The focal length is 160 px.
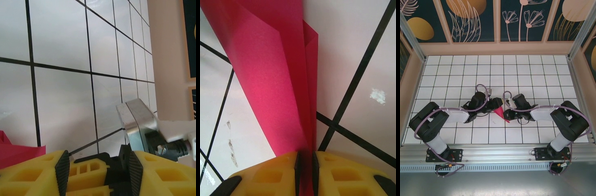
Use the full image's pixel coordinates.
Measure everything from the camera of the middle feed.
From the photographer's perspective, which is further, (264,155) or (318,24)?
(264,155)

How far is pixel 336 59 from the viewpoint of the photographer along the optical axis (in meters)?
0.089

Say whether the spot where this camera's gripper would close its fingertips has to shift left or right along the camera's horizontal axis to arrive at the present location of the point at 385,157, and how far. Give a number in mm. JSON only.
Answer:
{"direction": "right", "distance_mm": 36}

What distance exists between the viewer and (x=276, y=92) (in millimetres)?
86

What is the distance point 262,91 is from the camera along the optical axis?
90mm

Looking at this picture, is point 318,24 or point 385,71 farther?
point 318,24

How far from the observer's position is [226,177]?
144 millimetres

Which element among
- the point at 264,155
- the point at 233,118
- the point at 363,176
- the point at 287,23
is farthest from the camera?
the point at 233,118

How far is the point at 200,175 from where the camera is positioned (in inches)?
6.68

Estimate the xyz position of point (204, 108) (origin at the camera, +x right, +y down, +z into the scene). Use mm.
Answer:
(-96, 11, 168)

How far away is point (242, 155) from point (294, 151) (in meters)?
0.062

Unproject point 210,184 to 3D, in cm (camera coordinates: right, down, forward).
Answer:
(-8.6, 8.5, 15.8)

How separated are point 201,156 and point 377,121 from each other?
0.174 m

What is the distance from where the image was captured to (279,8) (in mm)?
82

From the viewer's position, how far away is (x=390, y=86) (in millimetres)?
73

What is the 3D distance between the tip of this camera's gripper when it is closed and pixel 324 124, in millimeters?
22

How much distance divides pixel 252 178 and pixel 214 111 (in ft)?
0.373

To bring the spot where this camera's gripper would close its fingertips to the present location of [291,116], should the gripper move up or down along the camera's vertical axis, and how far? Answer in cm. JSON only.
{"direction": "up", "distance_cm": 2.5}

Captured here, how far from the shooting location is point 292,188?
60 mm

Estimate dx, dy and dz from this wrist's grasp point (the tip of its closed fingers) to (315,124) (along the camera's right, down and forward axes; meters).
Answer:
(0.005, -0.020, 0.001)

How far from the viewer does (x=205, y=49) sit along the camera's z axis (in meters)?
0.169

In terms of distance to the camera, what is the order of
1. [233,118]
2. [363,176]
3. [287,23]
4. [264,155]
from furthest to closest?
[233,118], [264,155], [287,23], [363,176]

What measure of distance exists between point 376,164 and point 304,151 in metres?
0.036

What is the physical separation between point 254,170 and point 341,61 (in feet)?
0.224

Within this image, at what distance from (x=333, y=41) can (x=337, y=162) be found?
6.3cm

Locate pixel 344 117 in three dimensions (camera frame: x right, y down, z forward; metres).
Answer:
(0.025, 0.011, 0.085)
